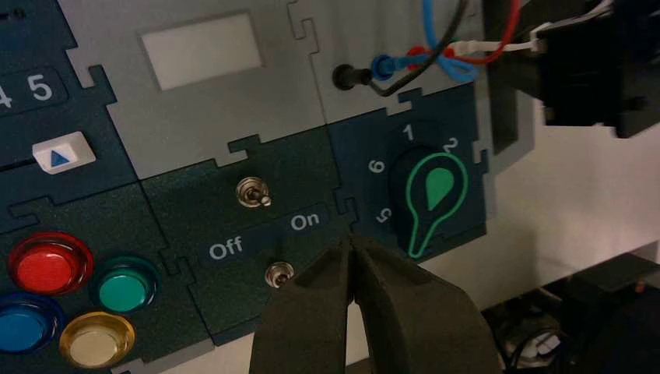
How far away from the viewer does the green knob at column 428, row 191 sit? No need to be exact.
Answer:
0.19 meters.
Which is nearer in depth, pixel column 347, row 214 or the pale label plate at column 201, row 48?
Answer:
The pale label plate at column 201, row 48, I think.
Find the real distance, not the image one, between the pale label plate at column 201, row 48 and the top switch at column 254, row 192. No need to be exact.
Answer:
It's about 0.07 meters.
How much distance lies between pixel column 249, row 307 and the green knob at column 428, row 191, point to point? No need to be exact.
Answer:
It comes to 0.12 meters.
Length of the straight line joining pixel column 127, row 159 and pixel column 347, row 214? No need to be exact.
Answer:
Approximately 0.12 meters.
